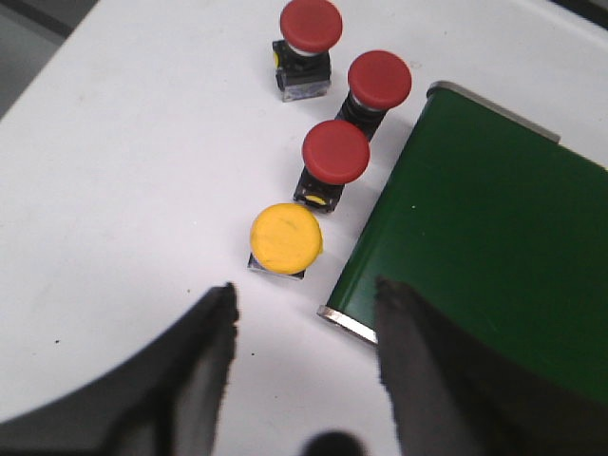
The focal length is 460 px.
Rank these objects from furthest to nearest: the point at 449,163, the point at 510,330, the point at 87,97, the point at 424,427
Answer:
the point at 87,97, the point at 449,163, the point at 510,330, the point at 424,427

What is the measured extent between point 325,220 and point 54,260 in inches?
6.99

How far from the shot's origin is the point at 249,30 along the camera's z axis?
1.172 ft

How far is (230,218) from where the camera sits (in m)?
0.32

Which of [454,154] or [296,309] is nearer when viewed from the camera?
[454,154]

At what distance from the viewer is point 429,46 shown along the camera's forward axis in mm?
369

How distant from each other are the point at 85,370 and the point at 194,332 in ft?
0.77

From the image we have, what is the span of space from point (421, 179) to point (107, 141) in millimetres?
212

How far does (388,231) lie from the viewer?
0.840 ft

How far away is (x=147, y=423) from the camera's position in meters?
0.07

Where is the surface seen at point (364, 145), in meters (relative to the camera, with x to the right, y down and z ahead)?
(0.033, -0.034, 0.261)

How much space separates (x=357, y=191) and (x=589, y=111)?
199 millimetres

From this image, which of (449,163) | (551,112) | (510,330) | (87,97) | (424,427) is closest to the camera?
(424,427)

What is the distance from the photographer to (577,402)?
68mm

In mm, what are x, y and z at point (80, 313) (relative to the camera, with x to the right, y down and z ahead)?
(-140, 66, 294)

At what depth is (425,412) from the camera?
0.09 meters

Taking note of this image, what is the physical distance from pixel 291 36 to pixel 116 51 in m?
0.14

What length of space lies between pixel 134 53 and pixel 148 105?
0.141 feet

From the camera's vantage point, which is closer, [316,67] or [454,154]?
[454,154]

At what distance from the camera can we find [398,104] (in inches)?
10.75

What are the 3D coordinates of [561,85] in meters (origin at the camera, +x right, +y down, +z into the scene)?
(0.203, -0.096, 0.372)

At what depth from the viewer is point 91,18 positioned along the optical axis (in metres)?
0.34

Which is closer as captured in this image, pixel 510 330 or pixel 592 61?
pixel 510 330
